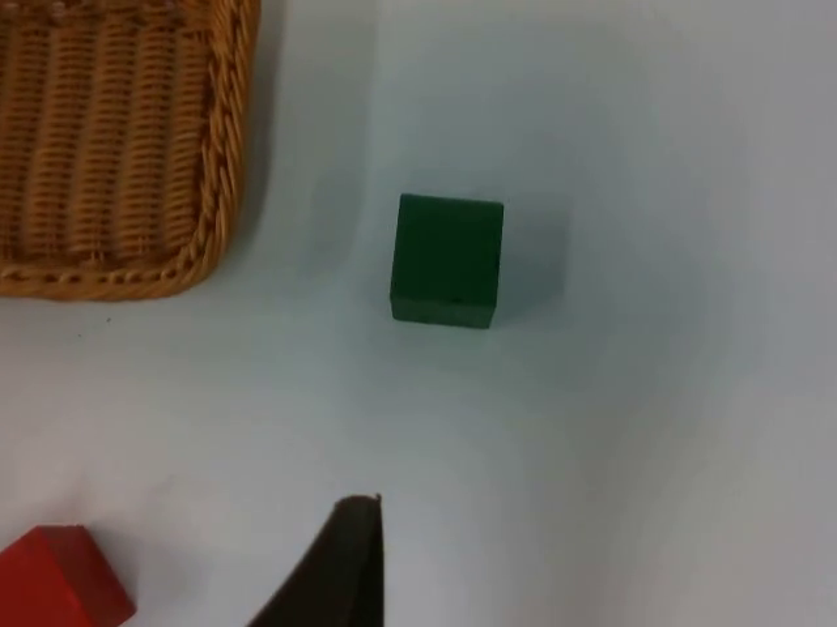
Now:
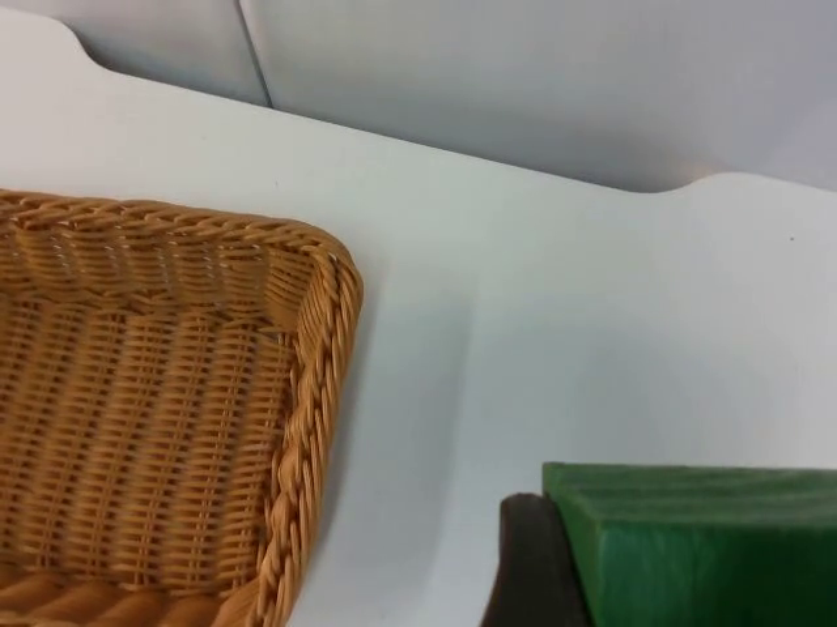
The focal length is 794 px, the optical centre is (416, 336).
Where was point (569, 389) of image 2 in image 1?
[472, 66]
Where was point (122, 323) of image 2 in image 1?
[45, 37]
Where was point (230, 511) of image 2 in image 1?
[170, 192]
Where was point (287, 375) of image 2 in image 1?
[206, 69]
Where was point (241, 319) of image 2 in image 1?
[156, 22]
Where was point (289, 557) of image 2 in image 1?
[222, 195]
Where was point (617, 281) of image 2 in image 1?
out of view
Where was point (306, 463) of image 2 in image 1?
[228, 117]
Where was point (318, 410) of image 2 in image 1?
[233, 71]
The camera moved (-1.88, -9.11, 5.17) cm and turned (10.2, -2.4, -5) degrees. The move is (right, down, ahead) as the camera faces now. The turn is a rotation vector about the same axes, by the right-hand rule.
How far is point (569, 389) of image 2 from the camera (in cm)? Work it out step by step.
In image 1: (472, 66)
Lens distortion: small
Without the rotation = (472, 66) rotated by (-10.2, 2.4, 5) degrees = (519, 222)
Parallax in y = 222 - 389 = -167 px
Pixels from centre = 222 - 336 = -114 px
Depth = (focal length × move down - pixels from centre × move ahead) / parallax = (794 × (-9.11) - (-114) × 5.17) / (-167) = (-7233.34 - (-589.38)) / (-167) = -6643.96 / (-167) = 39.8 cm
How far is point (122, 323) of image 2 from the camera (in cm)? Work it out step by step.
In image 1: (45, 37)
Lens distortion: small
Without the rotation = (45, 37) rotated by (-10.2, 2.4, 5) degrees = (122, 166)
Parallax in y = 166 - 323 = -157 px
Pixels from centre = 166 - 336 = -170 px
Depth = (focal length × move down - pixels from centre × move ahead) / parallax = (794 × (-9.11) - (-170) × 5.17) / (-157) = (-7233.34 - (-878.9)) / (-157) = -6354.44 / (-157) = 40.5 cm
